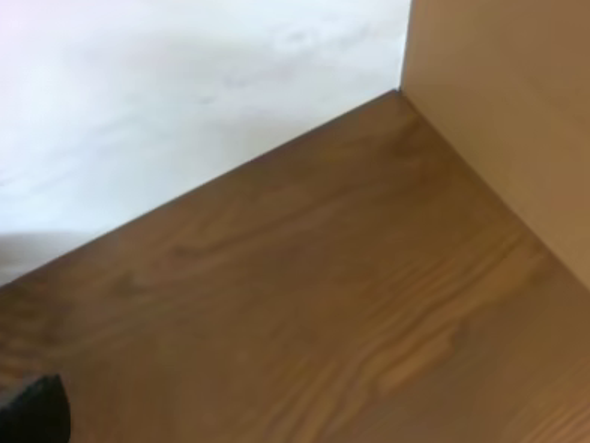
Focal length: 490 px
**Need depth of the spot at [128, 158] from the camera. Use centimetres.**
57.6 cm.

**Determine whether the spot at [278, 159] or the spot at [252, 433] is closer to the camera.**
The spot at [252, 433].

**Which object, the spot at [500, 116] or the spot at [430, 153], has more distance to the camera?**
The spot at [430, 153].

